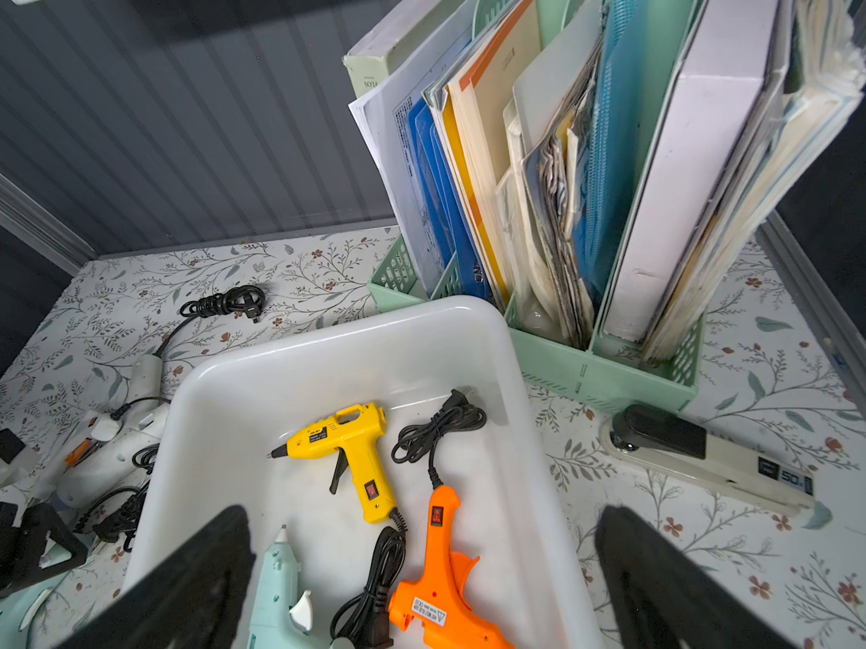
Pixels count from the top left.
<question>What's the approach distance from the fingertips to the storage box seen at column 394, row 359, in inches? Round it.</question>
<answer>I'd say 10 in.</answer>
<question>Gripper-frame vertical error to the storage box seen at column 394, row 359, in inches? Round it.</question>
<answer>Move the gripper 4 in down.</answer>
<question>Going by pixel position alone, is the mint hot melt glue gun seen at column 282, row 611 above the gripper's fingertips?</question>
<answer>No.</answer>
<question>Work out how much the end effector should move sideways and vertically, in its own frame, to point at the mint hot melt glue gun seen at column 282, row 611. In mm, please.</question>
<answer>Move 126 mm left and 256 mm down.</answer>
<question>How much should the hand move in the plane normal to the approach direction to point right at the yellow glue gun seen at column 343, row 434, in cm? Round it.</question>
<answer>Shift 9 cm left and 19 cm down.</answer>
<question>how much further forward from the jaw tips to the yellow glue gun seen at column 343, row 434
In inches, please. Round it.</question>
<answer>Estimated 9 in.</answer>
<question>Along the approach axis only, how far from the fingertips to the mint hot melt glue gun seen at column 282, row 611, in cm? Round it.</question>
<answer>11 cm along the approach axis.</answer>
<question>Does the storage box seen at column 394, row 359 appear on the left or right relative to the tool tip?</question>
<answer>Looks like left.</answer>
